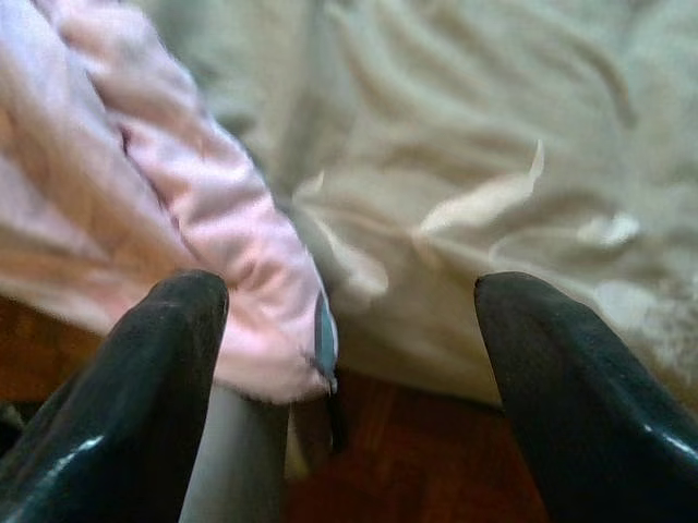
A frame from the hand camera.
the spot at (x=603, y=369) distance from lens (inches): 2.4
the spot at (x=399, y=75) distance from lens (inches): 9.1
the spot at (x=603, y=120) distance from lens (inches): 8.9
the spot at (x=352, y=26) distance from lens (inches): 9.1
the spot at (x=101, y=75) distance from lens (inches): 7.7
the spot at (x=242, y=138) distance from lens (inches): 8.9
